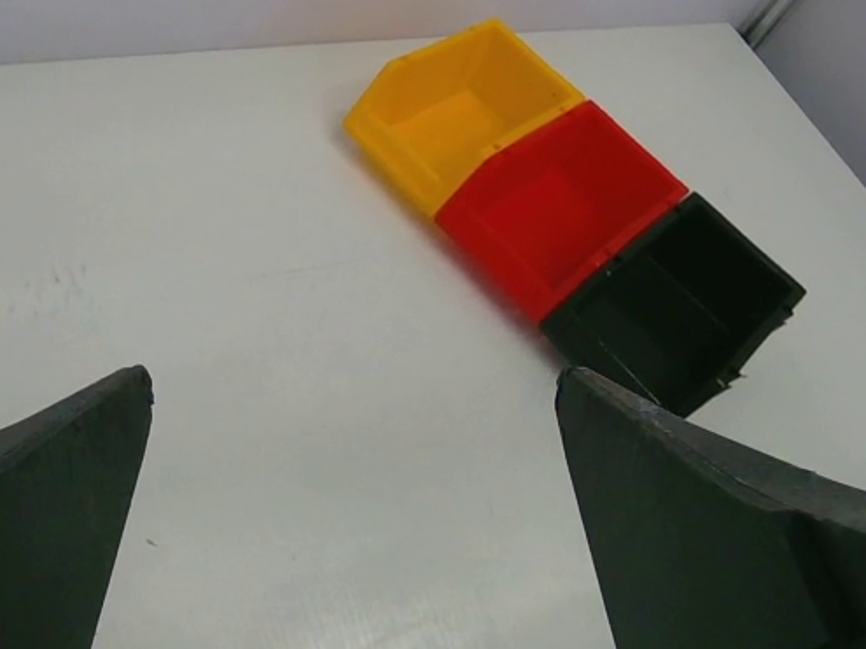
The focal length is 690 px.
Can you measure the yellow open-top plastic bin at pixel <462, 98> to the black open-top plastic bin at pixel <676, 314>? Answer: About 28.7 cm.
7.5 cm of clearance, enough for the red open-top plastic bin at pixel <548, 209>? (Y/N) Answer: N.
